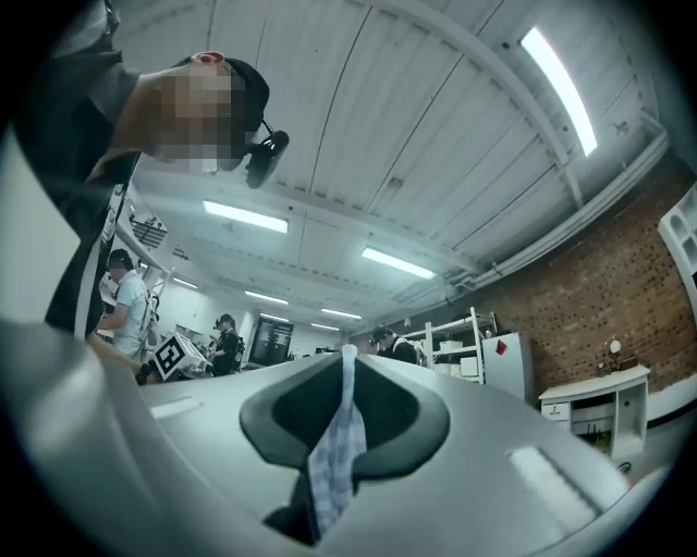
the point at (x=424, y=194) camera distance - 5.5 feet
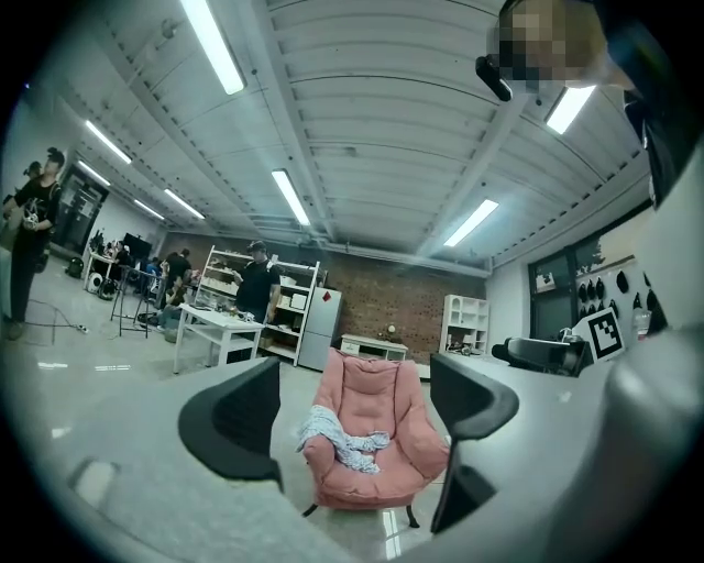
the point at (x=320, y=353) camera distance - 9.2 feet
